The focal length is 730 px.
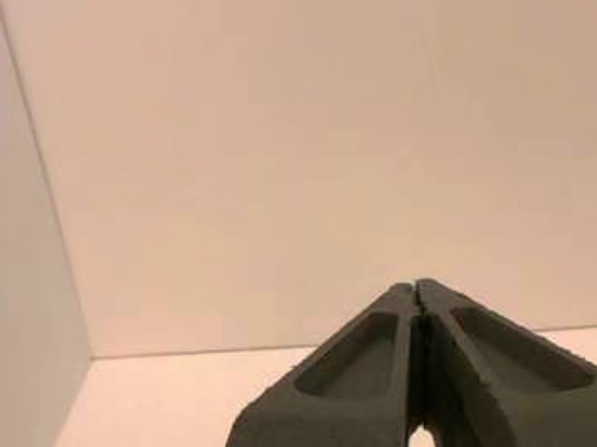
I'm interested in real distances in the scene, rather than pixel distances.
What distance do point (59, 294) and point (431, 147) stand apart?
0.33m

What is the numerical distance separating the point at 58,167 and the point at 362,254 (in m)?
0.26

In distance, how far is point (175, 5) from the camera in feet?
1.78

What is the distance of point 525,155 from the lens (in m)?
0.57

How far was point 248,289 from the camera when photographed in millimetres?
652

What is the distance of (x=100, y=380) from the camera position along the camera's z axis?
26.53 inches

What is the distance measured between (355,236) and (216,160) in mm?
132

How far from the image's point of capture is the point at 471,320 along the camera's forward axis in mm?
113

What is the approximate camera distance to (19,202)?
58.4 cm

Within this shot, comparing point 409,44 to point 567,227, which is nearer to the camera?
point 409,44

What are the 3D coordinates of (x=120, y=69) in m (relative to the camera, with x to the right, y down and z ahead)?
(-0.136, -0.119, 0.571)

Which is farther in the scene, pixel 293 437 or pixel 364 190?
pixel 364 190

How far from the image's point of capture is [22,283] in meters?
0.58

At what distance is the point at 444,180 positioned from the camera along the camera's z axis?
1.917 feet

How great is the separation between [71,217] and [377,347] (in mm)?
568

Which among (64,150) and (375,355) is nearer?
(375,355)

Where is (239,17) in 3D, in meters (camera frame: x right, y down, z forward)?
(-0.043, -0.154, 0.542)

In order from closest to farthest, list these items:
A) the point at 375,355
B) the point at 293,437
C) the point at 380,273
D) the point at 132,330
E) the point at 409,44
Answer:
the point at 293,437
the point at 375,355
the point at 409,44
the point at 380,273
the point at 132,330

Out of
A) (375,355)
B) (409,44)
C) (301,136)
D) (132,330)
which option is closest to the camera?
(375,355)

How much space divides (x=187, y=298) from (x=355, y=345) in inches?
22.38

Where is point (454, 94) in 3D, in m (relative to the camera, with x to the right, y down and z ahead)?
(0.121, -0.099, 0.549)

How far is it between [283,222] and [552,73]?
0.815 feet

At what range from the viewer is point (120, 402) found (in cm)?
64.8
